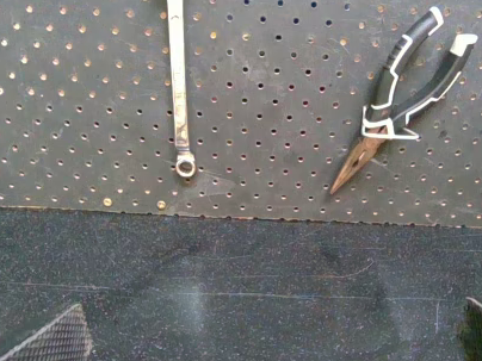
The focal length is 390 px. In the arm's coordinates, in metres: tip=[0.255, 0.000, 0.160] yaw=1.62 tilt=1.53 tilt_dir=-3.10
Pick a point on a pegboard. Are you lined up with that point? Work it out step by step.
Pegboard: pixel (32, 103)
Spot straight below the gripper: below the image
Error right in the image ≈ -0.216 m
Error up in the image ≈ 0.245 m
Image right, in the arm's axes = (cos(yaw), sin(yaw)) = (cos(1.62), sin(1.62)) = (-0.049, 0.999)
Image up, in the arm's axes = (-sin(yaw), cos(yaw)) = (-0.999, -0.049)
Move = error right × image right + error up × image up = -0.216 × (-0.049, 0.999) + 0.245 × (-0.999, -0.049) = (-0.234, -0.228) m
New position = tip + move = (0.255, 0.000) + (-0.234, -0.228) = (0.021, -0.228) m
Distance to move = √((-0.234)² + (-0.228)²) = 0.327 m
Lined up (within 0.02 m)? 0.327 ≥ 0.02, so no
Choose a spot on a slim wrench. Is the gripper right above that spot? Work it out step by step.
Slim wrench: pixel (175, 31)
Spot straight below the gripper: below the image
Error right in the image ≈ -0.086 m
Error up in the image ≈ 0.243 m
Image right, in the arm's axes = (cos(yaw), sin(yaw)) = (cos(1.62), sin(1.62)) = (-0.049, 0.999)
Image up, in the arm's axes = (-sin(yaw), cos(yaw)) = (-0.999, -0.049)
Move = error right × image right + error up × image up = -0.086 × (-0.049, 0.999) + 0.243 × (-0.999, -0.049) = (-0.239, -0.098) m
New position = tip + move = (0.255, 0.000) + (-0.239, -0.098) = (0.016, -0.098) m
Distance to move = √((-0.239)² + (-0.098)²) = 0.258 m
Lined up (within 0.02 m)? 0.258 ≥ 0.02, so no
